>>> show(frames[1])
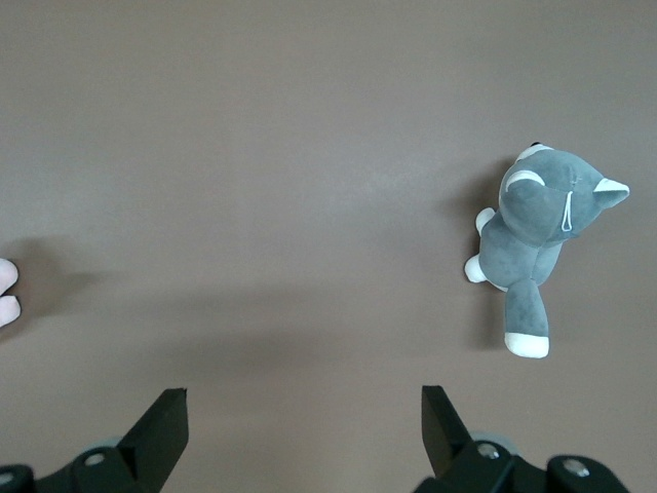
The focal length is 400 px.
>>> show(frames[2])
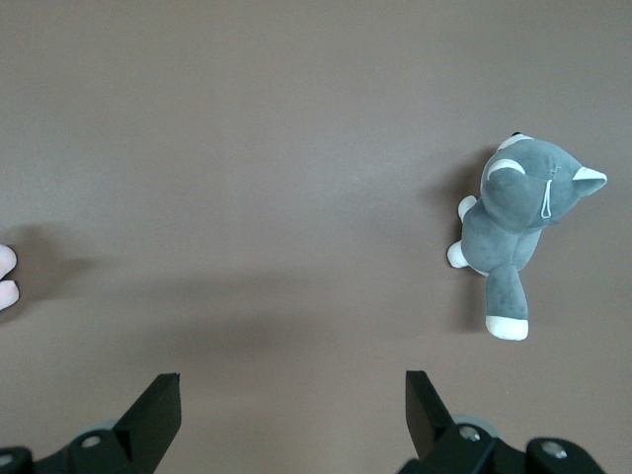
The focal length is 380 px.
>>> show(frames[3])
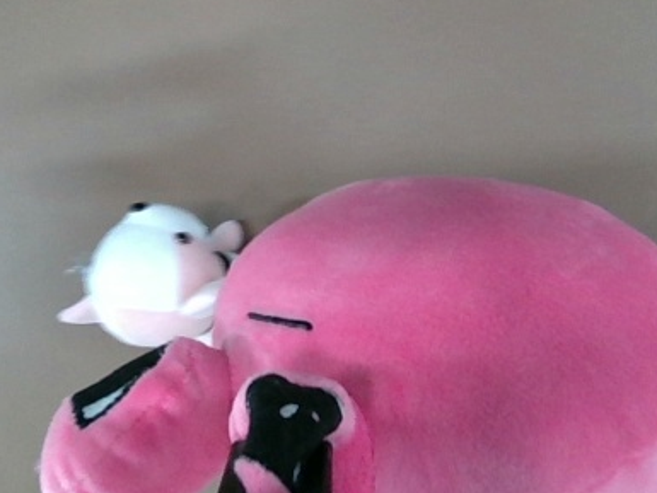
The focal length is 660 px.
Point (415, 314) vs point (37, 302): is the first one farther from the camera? no
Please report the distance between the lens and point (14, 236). 828 millimetres
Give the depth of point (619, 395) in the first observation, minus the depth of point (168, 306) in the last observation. 134 millimetres
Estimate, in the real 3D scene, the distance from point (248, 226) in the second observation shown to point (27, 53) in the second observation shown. 418 millimetres
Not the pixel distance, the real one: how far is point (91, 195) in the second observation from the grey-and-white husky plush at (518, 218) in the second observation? 611 millimetres
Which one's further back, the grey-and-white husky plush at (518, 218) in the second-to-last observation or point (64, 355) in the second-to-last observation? point (64, 355) in the second-to-last observation
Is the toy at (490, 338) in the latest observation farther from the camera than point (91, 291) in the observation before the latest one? no
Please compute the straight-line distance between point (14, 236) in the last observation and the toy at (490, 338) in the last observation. 783 millimetres
